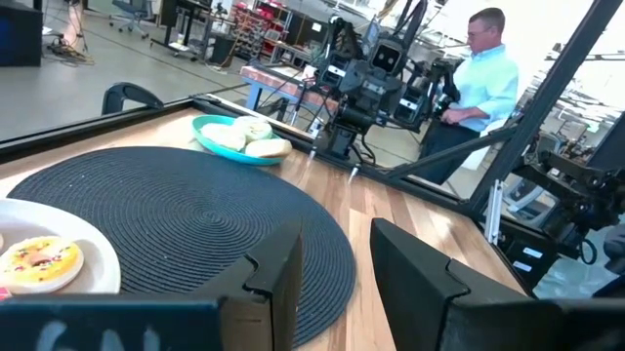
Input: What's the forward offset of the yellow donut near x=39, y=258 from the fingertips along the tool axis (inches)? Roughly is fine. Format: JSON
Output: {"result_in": 4}
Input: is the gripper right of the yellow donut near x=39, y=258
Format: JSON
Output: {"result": true}
